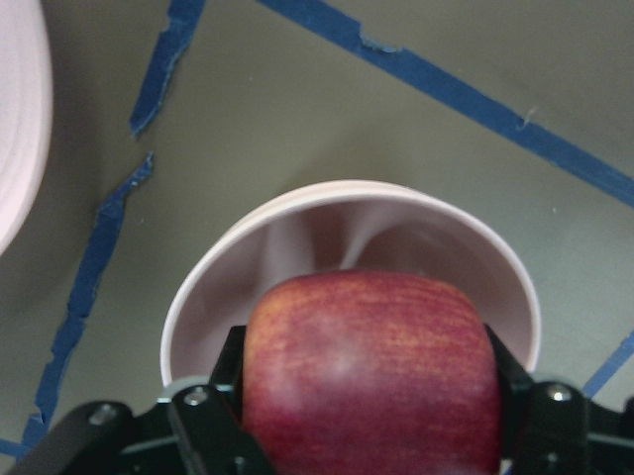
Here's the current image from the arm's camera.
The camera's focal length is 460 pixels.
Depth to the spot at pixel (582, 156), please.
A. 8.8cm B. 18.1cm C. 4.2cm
B
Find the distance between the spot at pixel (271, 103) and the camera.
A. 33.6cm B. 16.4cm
B
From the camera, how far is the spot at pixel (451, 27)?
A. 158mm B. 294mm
A
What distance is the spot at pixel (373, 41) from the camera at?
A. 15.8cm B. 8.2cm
A
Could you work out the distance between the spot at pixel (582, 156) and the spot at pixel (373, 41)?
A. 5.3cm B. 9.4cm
B
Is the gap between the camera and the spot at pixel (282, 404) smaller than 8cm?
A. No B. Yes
A
